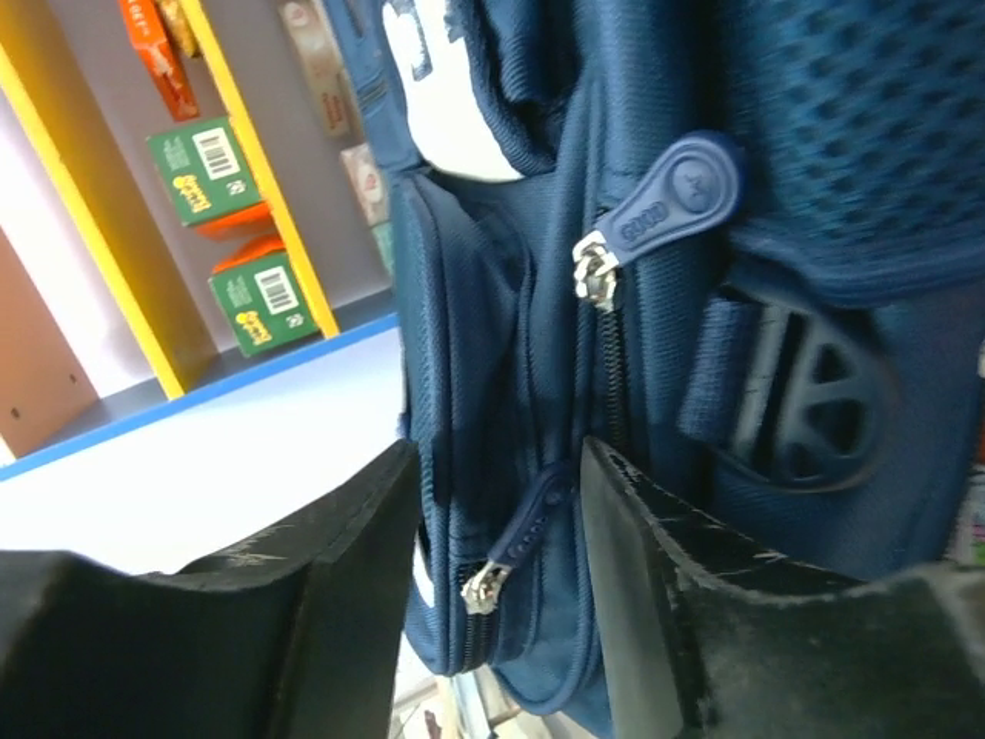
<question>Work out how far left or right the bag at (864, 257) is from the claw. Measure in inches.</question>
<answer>1.9 to the right</answer>
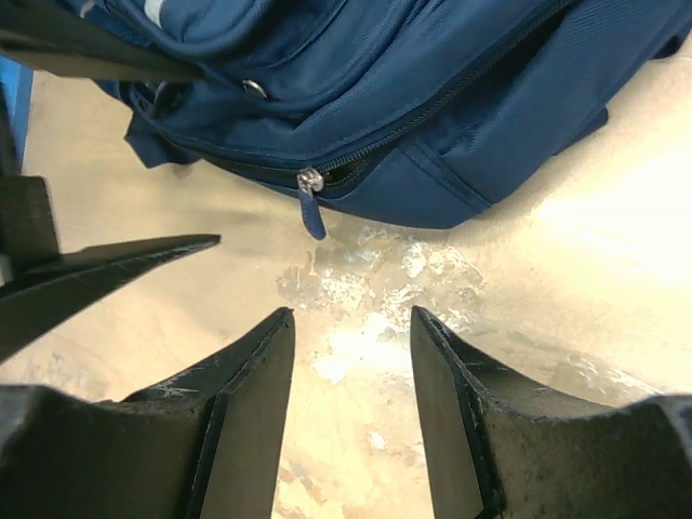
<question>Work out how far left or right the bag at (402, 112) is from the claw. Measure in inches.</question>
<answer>0.8 to the right</answer>
